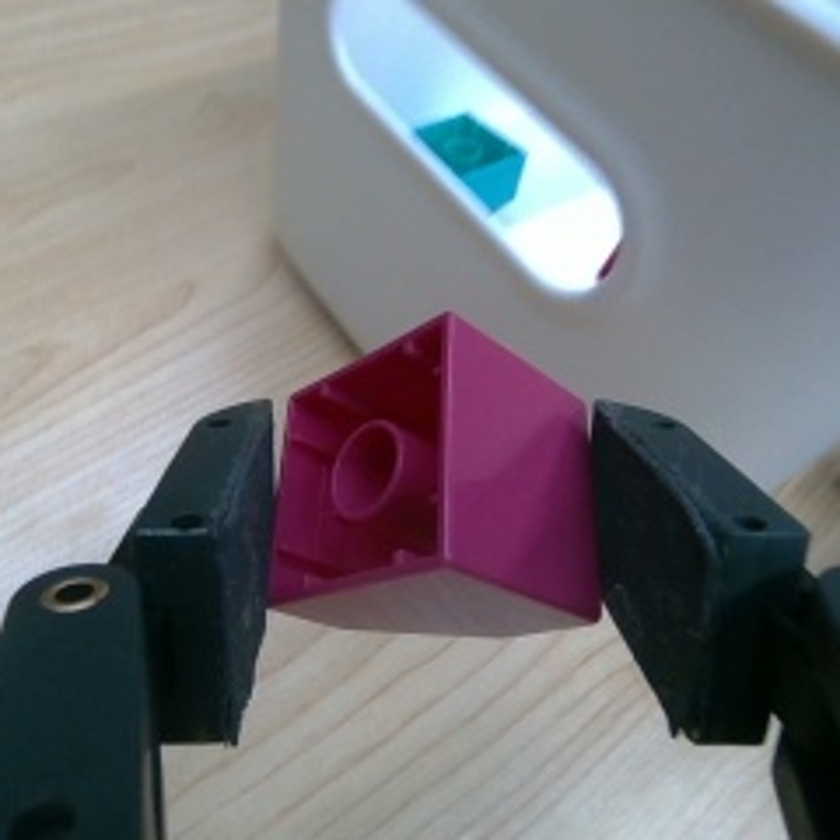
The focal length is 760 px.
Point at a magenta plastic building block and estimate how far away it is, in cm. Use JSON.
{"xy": [397, 509], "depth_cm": 8.6}
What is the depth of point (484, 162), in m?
0.260
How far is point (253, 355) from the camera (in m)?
0.230
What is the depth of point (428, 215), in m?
0.163
